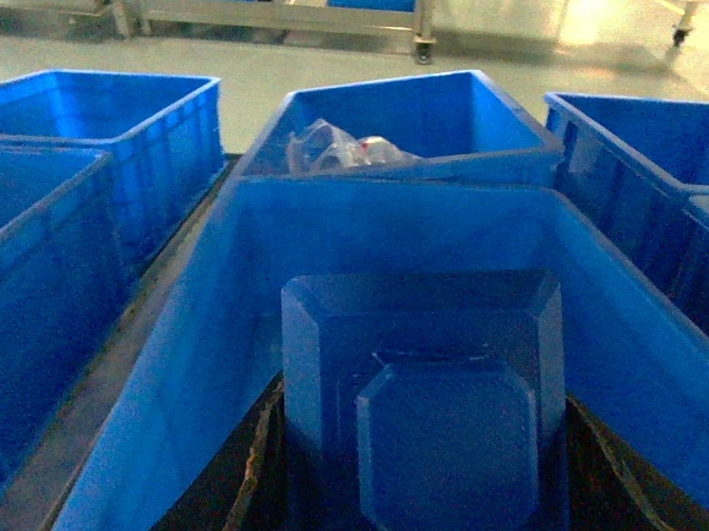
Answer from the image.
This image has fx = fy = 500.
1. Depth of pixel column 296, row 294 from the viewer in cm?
7.8
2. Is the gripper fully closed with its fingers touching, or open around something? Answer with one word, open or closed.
Open
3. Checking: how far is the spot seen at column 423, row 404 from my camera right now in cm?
7.0
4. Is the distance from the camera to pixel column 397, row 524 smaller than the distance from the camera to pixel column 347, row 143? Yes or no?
yes
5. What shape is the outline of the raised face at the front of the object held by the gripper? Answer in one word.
Octagon
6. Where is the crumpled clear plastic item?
It is in the blue bin behind the one the gripper is over.
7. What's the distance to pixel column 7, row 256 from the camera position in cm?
37.9
